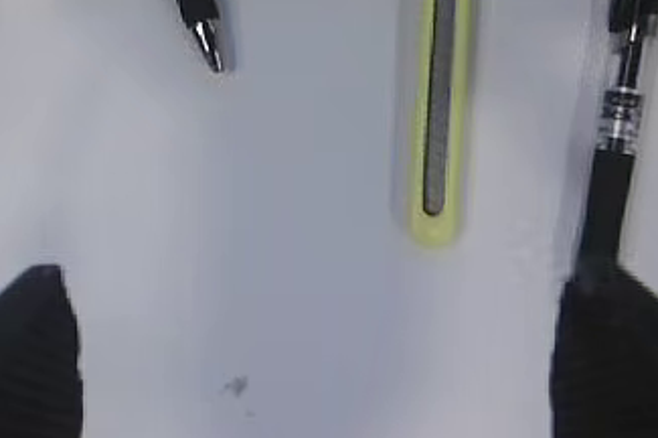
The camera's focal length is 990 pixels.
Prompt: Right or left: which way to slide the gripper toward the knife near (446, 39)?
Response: Right, I think.

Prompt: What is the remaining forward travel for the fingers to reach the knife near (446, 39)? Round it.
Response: Still 18 centimetres.

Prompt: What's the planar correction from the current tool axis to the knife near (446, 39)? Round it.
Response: The gripper should go 5 centimetres right and 4 centimetres down.

